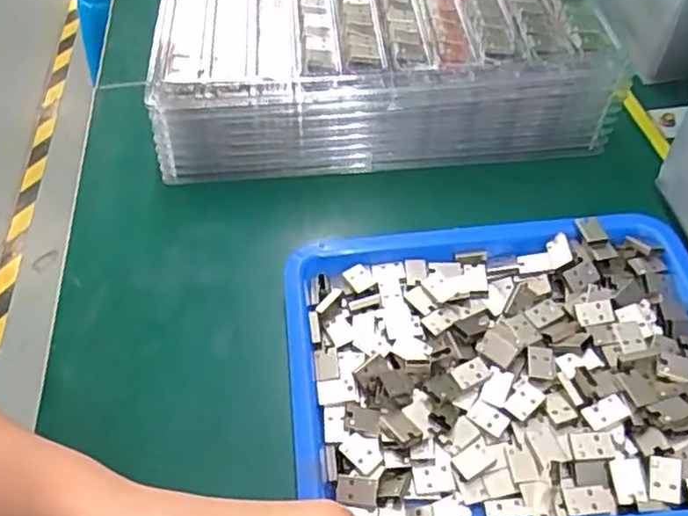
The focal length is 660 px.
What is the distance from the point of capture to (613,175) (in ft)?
1.497

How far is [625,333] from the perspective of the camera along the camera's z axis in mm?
328

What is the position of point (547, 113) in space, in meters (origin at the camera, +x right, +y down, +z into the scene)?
(0.129, -0.091, 0.425)

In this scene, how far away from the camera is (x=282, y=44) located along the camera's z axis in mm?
505

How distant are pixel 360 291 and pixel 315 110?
4.81 inches

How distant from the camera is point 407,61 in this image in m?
0.426

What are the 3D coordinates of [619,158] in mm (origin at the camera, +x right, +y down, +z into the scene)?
(184, -67, 451)

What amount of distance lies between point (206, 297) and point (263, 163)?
0.362 ft

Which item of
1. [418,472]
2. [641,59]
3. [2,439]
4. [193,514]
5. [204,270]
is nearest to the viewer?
[193,514]

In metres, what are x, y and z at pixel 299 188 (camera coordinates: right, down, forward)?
(-0.031, -0.047, 0.443)

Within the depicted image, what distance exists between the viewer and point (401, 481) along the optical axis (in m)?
0.294

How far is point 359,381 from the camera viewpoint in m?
0.323

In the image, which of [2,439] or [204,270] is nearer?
[2,439]

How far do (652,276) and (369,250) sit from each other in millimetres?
150

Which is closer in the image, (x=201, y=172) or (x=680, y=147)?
(x=680, y=147)

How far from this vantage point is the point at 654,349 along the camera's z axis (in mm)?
325

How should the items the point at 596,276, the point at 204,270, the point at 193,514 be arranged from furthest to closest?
the point at 204,270 > the point at 596,276 > the point at 193,514

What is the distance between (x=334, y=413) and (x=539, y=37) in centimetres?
26.9

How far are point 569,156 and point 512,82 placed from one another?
7.5cm

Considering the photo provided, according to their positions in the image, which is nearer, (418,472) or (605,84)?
(418,472)

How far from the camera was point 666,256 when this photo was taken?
364 millimetres

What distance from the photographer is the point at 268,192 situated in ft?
1.449
